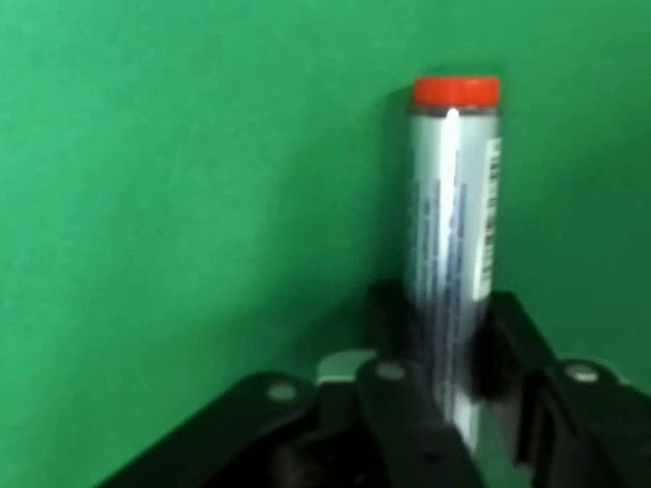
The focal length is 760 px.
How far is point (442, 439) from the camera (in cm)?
10.2
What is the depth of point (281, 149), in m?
0.16
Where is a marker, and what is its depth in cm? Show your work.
Location: (452, 209)
Edge pixels: (406, 261), (492, 264)
Span in pixels = √((492 − 406)² + (264 − 261)²) = 86 px
Physical span ≈ 1.7 cm
Depth = focal length × physical span / span in pixels = 760 × 1.7 / 86 = 15.0 cm
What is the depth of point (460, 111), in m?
0.14
